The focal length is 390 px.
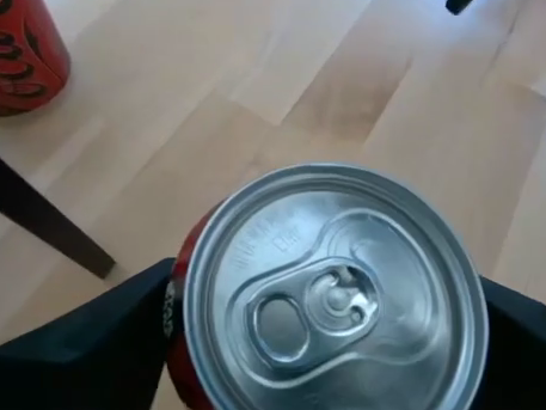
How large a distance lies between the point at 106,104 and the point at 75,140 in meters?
0.029

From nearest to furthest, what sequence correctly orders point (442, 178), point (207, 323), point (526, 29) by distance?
point (207, 323), point (442, 178), point (526, 29)

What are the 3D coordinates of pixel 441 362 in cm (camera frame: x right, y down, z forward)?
(3.2, 3.0, 7.3)

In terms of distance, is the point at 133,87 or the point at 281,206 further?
the point at 133,87

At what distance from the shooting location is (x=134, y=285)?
8.4 cm

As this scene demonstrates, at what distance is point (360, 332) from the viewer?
0.075m

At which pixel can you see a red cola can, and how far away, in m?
(331, 304), 0.077 m

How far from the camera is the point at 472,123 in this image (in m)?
0.247

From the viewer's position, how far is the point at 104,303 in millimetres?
74

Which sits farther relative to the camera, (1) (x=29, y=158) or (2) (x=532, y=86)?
(2) (x=532, y=86)

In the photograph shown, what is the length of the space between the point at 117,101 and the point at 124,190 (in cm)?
6.0

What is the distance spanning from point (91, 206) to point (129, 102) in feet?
0.225

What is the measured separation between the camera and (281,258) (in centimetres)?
7.9

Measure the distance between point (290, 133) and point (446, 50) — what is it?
0.132 metres

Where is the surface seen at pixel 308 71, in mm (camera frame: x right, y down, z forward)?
(23, -86, 250)

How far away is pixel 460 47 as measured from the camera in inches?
10.73

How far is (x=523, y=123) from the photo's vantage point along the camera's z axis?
0.251 metres

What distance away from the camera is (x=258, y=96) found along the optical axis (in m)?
0.238
